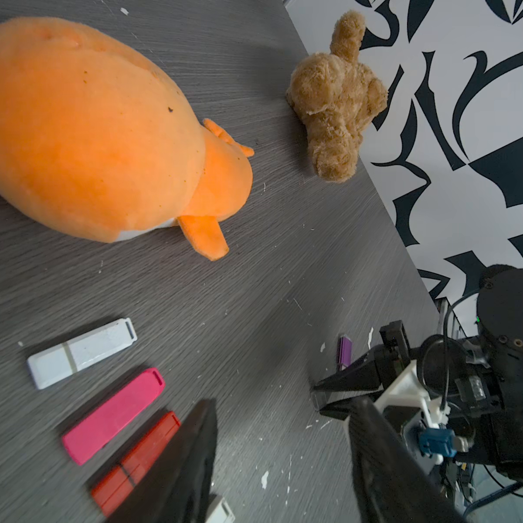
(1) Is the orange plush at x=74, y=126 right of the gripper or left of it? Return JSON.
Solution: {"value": "left"}
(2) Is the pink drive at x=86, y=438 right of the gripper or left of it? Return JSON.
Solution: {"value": "left"}
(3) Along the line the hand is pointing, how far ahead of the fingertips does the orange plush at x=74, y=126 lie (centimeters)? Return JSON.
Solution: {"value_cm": 7.8}
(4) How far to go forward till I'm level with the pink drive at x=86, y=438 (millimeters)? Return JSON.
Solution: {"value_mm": 39}
